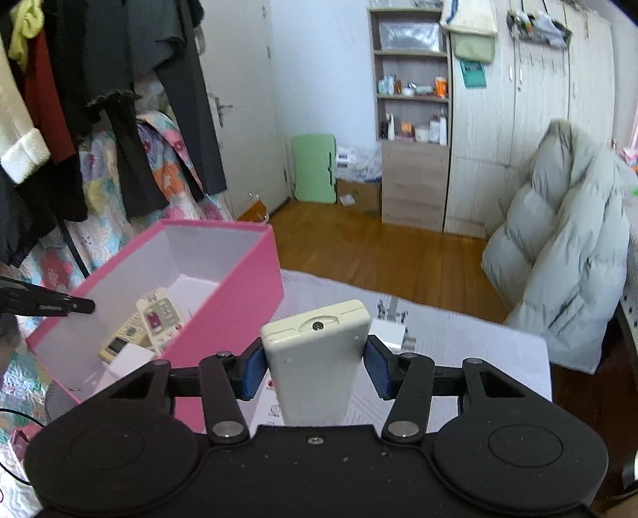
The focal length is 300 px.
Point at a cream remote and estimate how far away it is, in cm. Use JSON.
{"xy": [313, 349], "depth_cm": 11.8}
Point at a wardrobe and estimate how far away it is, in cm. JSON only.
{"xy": [537, 85], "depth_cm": 109.8}
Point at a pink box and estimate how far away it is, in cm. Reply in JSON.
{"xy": [222, 306], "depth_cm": 27.6}
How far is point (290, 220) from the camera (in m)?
2.306
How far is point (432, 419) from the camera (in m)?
0.258
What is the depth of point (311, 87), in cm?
199.7
